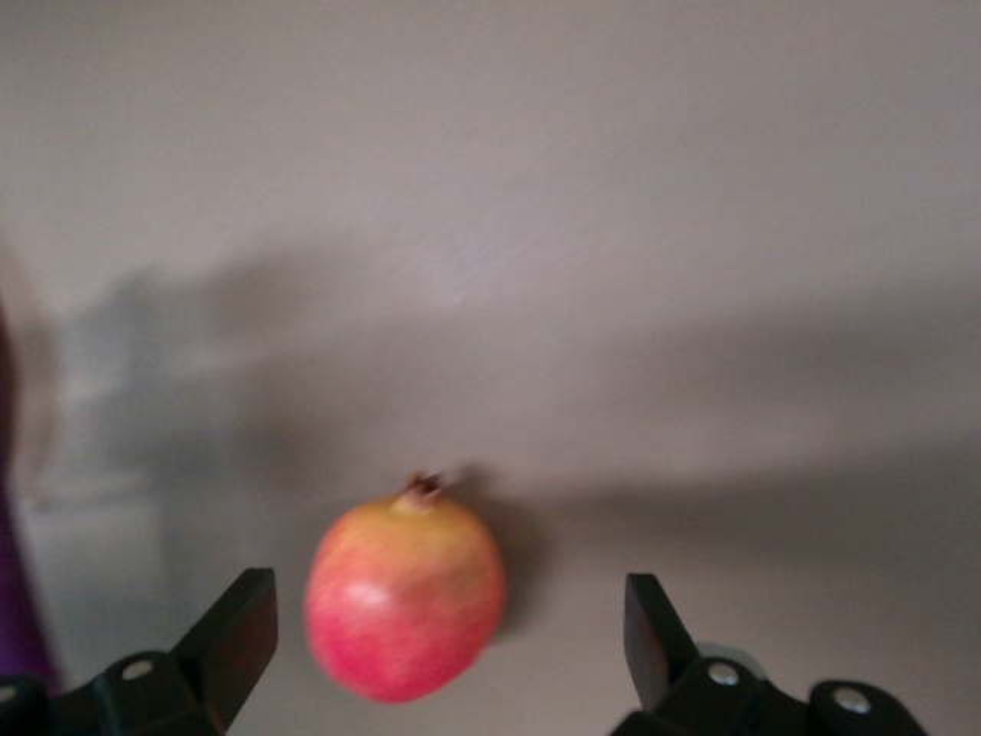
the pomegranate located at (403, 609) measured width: 8.2 centimeters.
